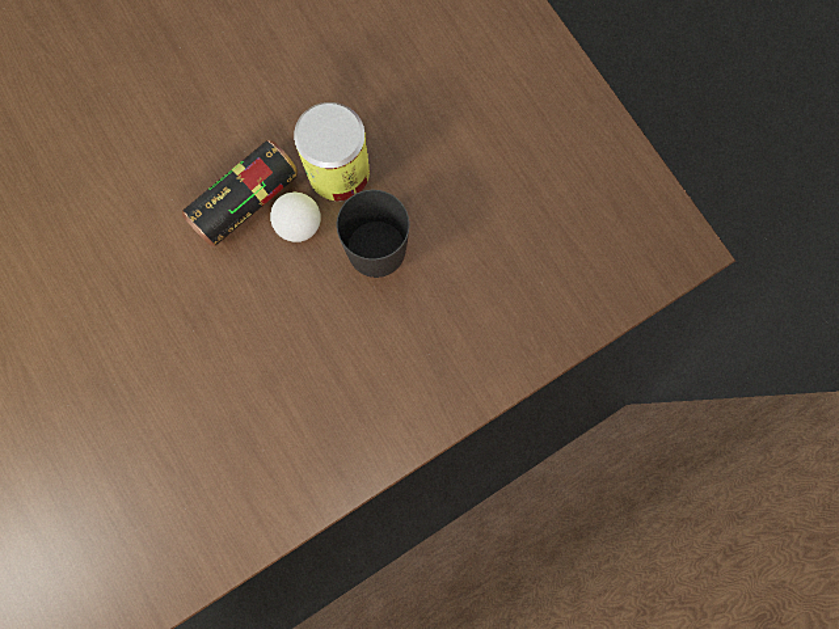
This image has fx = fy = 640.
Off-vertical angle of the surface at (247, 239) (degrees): 90 deg
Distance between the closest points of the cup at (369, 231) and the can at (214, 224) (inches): 3.5 inches
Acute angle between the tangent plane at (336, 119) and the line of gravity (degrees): 90 deg
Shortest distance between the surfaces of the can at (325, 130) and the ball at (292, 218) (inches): 0.6 inches
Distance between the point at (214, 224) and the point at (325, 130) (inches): 6.6 inches
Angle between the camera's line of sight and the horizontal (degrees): 80 deg
